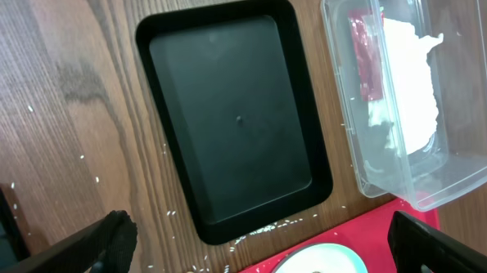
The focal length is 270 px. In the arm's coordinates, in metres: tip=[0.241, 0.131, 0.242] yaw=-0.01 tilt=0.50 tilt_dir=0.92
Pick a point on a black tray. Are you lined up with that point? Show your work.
Black tray: at (221, 50)
Going straight down, the gripper lands at: (198, 145)
Error right in the picture ~ 0.029 m
Error up in the picture ~ 0.123 m
Picture right, in the arm's axes = (cos(yaw), sin(yaw)) = (cos(-0.01), sin(-0.01)) = (1.000, -0.010)
Picture up, in the arm's axes = (-sin(yaw), cos(yaw)) = (0.010, 1.000)
Move = error right * picture right + error up * picture up = 0.029 * (1.000, -0.010) + 0.123 * (0.010, 1.000) = (0.030, 0.123) m
New position = tip + move = (0.241, 0.131) + (0.030, 0.123) = (0.271, 0.254) m
Length of the move = sqrt(0.030**2 + 0.123**2) = 0.127 m
Lined up (within 0.02 m)? 0.127 >= 0.02, so no
